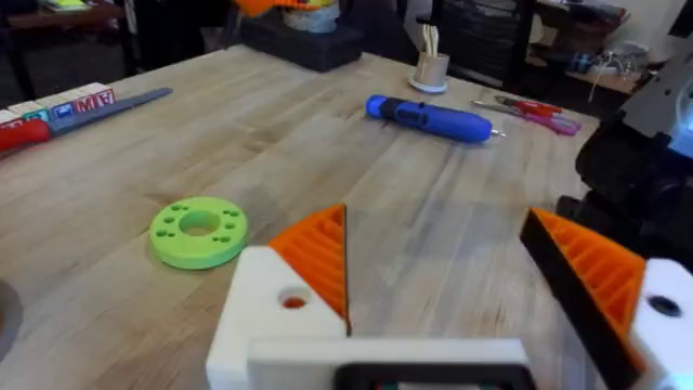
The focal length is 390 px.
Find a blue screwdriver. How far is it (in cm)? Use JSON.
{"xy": [462, 126], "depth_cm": 62.1}
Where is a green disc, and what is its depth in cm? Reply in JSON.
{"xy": [198, 229], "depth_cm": 39.9}
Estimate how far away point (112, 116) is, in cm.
56.4
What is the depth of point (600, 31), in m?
1.73
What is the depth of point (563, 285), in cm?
10.9
